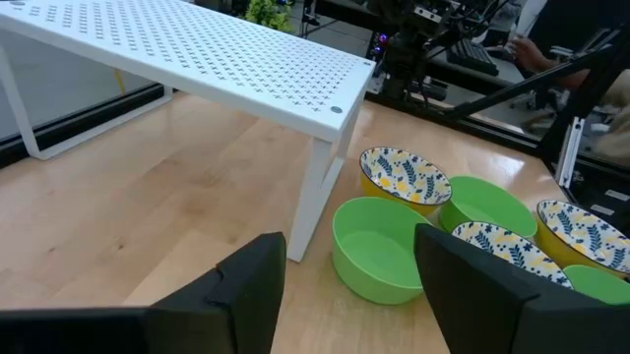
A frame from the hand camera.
between point [6, 155] and point [97, 101] which is further from camera
Tell me briefly. Point [97, 101], by depth.
between point [204, 29] and point [240, 61] which is further from camera
Tell me briefly. Point [204, 29], by depth.
between point [440, 253] and point [482, 213] which is further from camera
Tell me briefly. Point [482, 213], by depth.
depth from camera for point [468, 193]
Answer in a sentence. That's 463 mm.
Please compute the straight-line distance between point [6, 155] and point [440, 253]. Answer in a sentence. It's about 445 mm.
